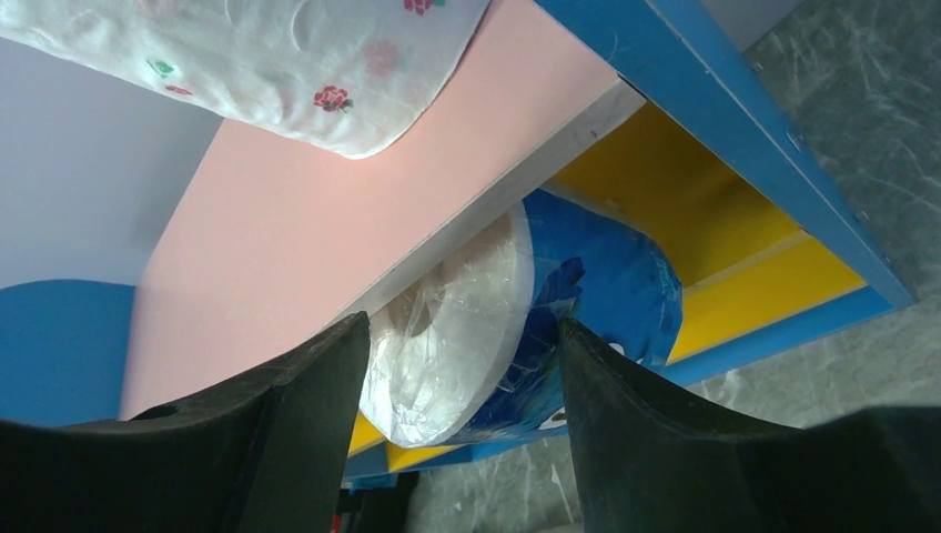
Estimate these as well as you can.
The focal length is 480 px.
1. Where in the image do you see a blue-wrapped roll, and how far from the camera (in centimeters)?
(605, 278), 16.3cm
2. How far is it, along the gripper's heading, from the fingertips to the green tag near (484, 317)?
no green tag in this image
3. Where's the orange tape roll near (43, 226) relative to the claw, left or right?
no orange tape roll in view
